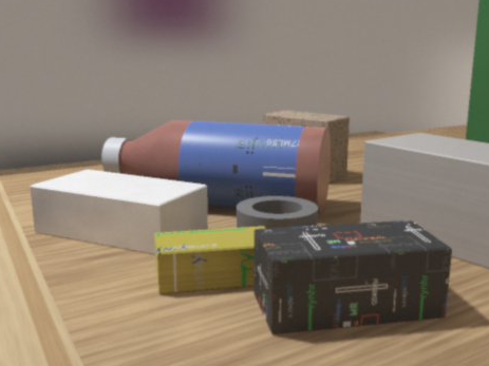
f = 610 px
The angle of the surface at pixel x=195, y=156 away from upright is 21°.
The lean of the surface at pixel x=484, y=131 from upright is 0°.
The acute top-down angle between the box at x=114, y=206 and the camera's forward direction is 63°.
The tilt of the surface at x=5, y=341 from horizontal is 0°.
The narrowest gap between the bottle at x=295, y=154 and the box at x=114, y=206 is 0.02 m.
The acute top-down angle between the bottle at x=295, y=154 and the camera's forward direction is 74°.
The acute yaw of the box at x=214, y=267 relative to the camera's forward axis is 79°.
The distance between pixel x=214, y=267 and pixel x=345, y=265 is 0.07 m.
